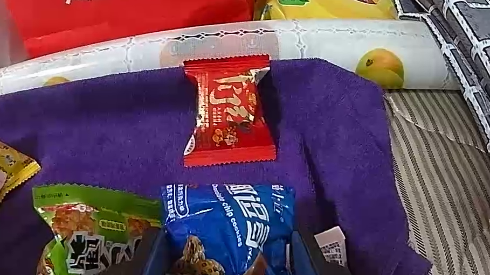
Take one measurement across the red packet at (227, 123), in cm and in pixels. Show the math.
True span ≈ 6.8 cm
Edges: (222, 58), (230, 163)
Apparent span = √((230 - 222)² + (163 - 58)²) = 105 px
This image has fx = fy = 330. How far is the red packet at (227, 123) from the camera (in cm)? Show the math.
Depth = focal length · true span / apparent span = 330 · 6.8 / 105 = 21.4 cm
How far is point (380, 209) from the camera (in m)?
0.130
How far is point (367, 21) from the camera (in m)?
0.230
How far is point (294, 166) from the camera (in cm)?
18.9
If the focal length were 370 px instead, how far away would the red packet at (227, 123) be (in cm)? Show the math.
Depth = focal length · true span / apparent span = 370 · 6.8 / 105 = 24.0 cm
